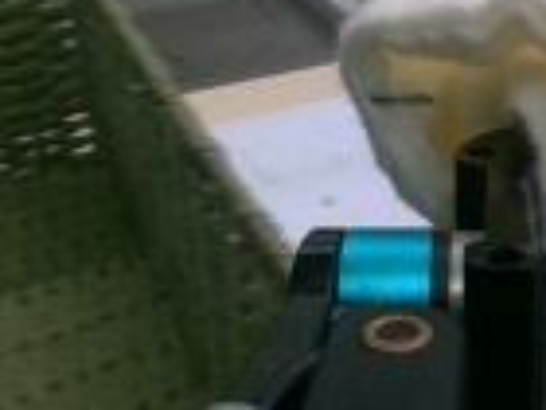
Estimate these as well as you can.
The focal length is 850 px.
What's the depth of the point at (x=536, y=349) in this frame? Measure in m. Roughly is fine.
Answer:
0.08 m or so.
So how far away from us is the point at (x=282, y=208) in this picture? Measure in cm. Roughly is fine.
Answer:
The camera is 42 cm from the point at (x=282, y=208).
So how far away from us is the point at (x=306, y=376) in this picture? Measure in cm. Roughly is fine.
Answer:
Around 8 cm.
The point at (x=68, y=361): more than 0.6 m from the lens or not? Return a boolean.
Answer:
false
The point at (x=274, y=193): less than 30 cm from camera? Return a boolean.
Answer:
false
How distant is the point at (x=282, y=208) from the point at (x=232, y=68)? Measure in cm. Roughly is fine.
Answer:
Roughly 151 cm in a straight line.
